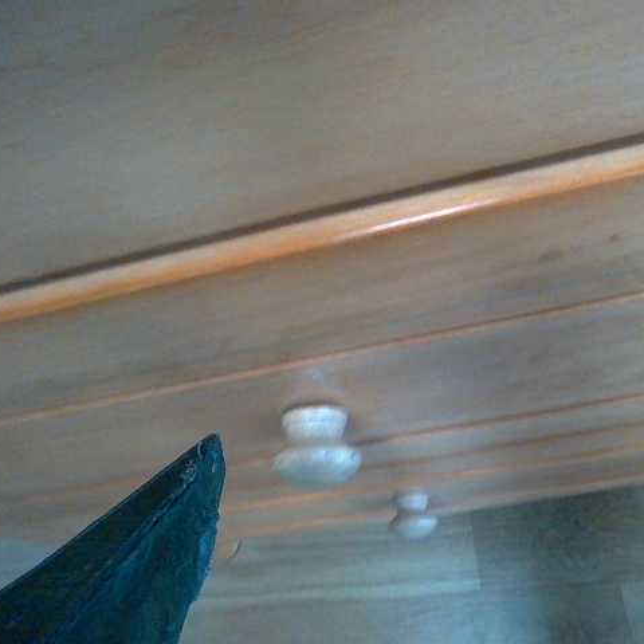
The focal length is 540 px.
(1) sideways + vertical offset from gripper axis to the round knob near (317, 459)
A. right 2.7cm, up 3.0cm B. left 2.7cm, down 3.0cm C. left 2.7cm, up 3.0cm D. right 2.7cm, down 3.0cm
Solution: B
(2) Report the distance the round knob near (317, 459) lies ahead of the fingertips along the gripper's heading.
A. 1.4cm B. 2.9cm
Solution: B
